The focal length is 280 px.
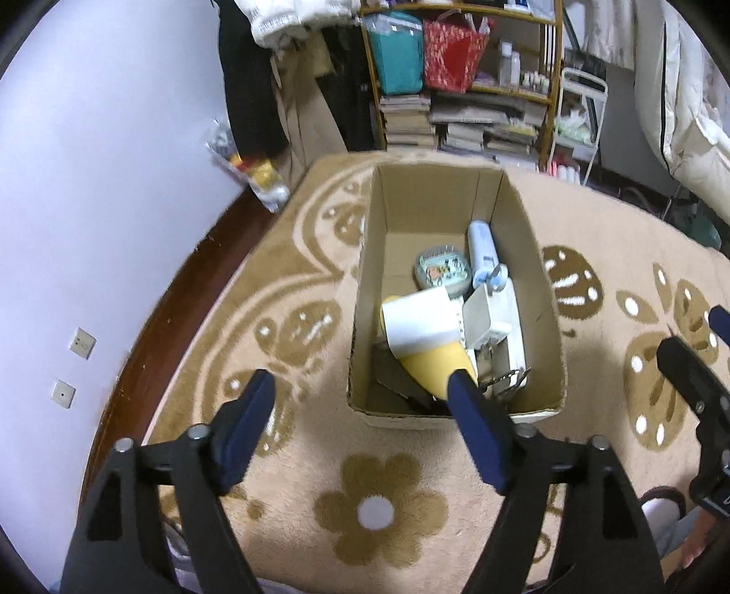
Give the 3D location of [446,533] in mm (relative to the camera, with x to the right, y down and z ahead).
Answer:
(74, 211, 179)

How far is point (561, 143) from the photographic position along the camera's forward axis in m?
0.76

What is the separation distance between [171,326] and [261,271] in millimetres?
841

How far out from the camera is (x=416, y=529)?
0.610ft

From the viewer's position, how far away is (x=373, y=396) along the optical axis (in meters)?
0.26

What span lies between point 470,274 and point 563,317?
0.14 metres

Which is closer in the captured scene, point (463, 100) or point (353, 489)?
point (353, 489)

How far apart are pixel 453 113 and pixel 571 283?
3.001 ft

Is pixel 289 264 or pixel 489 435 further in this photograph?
pixel 289 264

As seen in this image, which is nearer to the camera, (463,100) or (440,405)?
(440,405)

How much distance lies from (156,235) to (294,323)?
88.2 centimetres

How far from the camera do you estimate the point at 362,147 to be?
1.11 m

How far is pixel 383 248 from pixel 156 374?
1.01 metres

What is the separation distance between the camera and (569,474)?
0.06 m

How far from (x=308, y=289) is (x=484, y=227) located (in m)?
0.23

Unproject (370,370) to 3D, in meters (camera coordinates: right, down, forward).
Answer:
(0.005, 0.066, 0.250)

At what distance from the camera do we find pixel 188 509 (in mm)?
40

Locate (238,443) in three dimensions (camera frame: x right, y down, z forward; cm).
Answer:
(-3.7, 4.3, 7.0)

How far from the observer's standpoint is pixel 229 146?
2.799ft

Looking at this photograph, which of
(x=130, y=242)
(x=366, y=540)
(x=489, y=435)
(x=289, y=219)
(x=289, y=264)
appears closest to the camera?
(x=489, y=435)

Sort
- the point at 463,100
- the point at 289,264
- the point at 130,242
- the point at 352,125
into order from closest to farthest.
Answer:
the point at 289,264, the point at 130,242, the point at 463,100, the point at 352,125

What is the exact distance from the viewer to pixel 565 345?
25.6cm

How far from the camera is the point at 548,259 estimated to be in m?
0.31
